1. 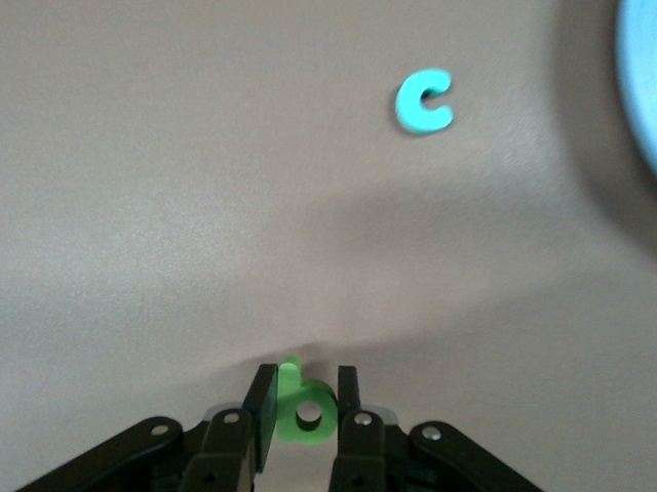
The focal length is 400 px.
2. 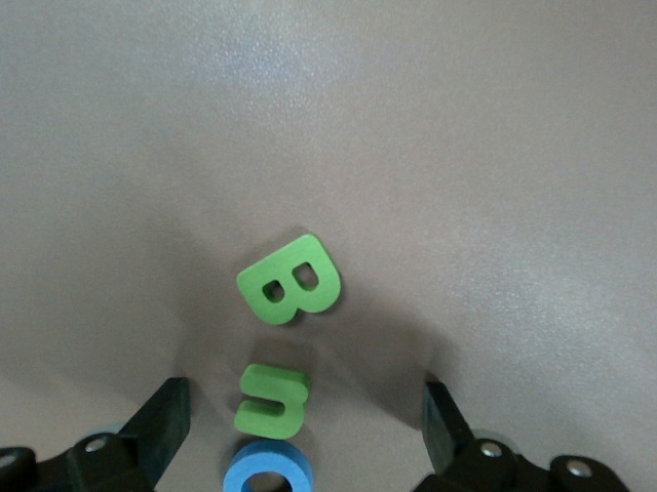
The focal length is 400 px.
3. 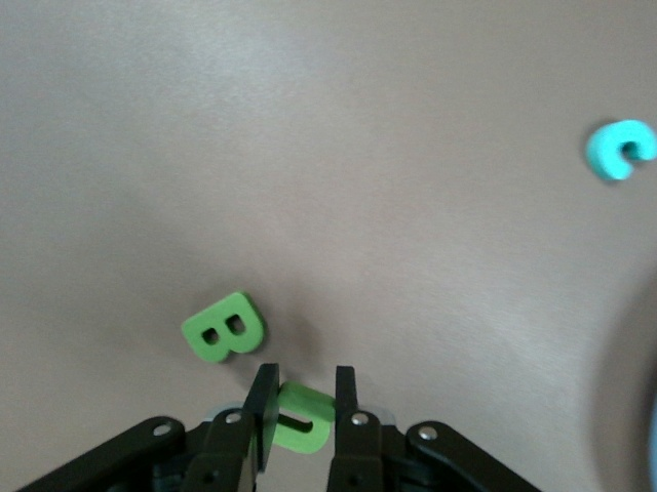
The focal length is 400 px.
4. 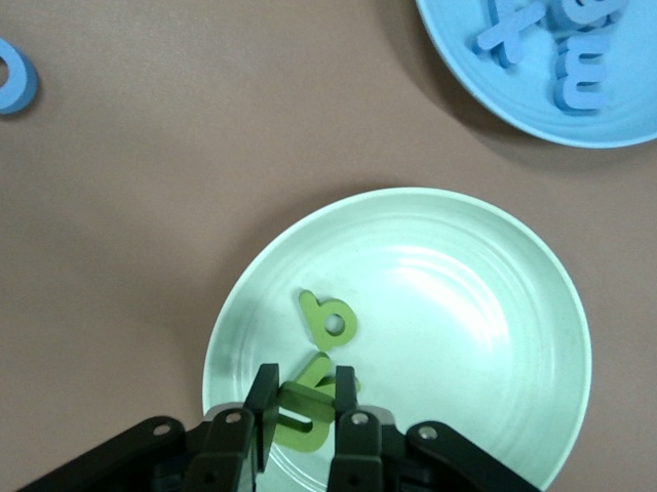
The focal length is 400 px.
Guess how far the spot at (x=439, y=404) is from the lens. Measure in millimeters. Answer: 225 mm
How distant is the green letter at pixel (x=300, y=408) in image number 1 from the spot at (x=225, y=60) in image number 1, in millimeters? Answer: 151 mm
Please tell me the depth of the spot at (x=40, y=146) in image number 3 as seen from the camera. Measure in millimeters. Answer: 165 mm
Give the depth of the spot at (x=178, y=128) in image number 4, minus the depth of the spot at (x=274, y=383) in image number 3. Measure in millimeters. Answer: 43 mm
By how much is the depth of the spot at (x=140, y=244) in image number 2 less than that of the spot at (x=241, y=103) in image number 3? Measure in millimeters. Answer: 29 mm
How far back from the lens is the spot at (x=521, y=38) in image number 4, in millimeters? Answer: 206 mm
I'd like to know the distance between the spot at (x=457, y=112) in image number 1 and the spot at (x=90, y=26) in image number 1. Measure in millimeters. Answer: 159 mm
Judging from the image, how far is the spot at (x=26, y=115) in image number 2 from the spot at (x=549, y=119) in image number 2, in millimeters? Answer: 173 mm
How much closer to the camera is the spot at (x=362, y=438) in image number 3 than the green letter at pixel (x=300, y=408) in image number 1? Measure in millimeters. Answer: 60 mm
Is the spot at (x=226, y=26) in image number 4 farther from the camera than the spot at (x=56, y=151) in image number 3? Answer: yes
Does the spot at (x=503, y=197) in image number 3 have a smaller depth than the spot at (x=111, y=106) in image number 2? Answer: no
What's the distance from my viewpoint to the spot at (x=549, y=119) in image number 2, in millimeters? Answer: 128 mm
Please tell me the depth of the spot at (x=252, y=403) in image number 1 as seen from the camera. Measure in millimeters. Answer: 130 mm
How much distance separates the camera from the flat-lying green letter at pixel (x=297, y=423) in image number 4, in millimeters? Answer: 153 mm
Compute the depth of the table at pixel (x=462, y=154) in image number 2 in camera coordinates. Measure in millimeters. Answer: 130 mm
